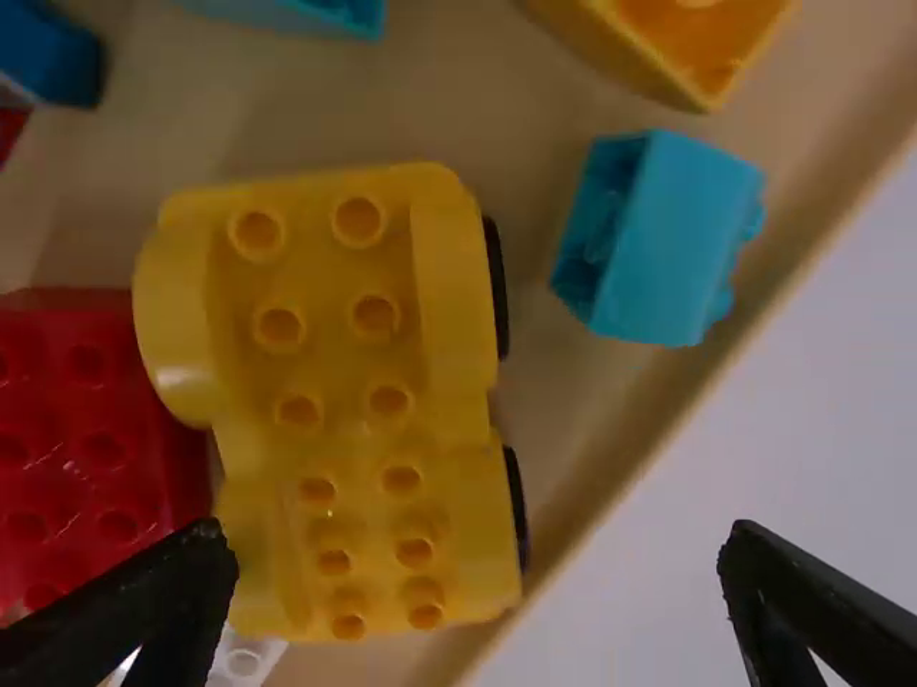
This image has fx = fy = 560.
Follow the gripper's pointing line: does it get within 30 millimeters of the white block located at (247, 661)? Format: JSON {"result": false}
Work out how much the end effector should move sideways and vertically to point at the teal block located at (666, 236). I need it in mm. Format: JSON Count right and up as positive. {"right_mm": 30, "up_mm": 50}
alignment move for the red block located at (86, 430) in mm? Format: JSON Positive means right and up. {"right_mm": -71, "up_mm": 14}
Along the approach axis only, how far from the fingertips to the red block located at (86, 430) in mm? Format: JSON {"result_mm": 15}
